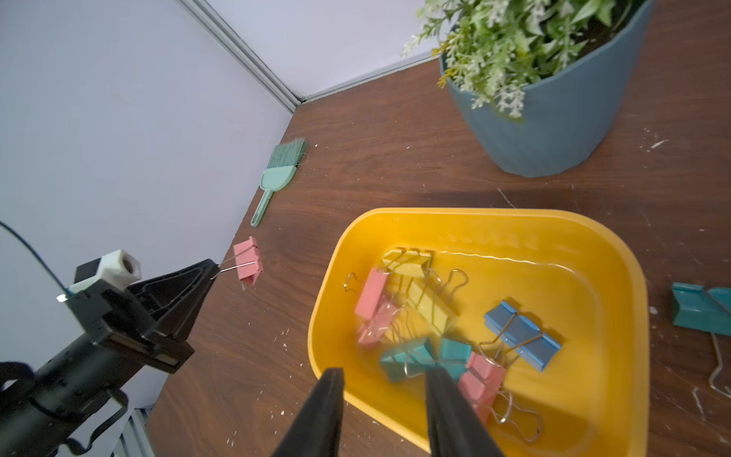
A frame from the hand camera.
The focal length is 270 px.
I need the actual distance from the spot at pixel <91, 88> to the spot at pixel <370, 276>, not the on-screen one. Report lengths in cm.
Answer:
Around 55.7 cm.
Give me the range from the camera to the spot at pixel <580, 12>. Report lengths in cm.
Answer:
14.4 cm.
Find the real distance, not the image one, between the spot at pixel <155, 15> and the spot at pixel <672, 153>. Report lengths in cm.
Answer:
Looks like 77.5 cm.
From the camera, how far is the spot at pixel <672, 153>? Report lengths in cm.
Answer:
That's 21.4 cm.
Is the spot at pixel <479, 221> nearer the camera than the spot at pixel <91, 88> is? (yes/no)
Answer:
Yes.
